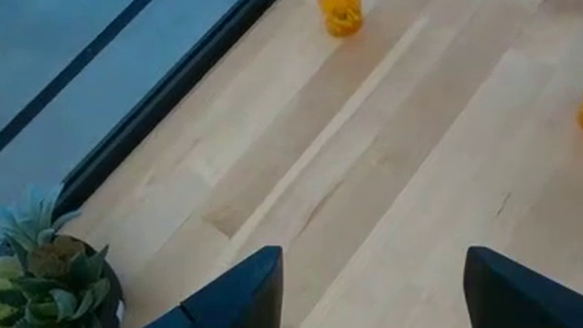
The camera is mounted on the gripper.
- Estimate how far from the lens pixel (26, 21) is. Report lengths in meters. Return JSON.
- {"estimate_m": 2.110}
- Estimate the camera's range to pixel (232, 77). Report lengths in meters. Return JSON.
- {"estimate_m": 0.505}
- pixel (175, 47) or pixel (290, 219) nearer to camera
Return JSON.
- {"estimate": "pixel (290, 219)"}
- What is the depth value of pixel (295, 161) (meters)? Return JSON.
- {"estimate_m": 0.441}
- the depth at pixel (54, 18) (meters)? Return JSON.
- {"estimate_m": 2.078}
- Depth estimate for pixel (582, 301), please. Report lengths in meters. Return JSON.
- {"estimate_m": 0.074}
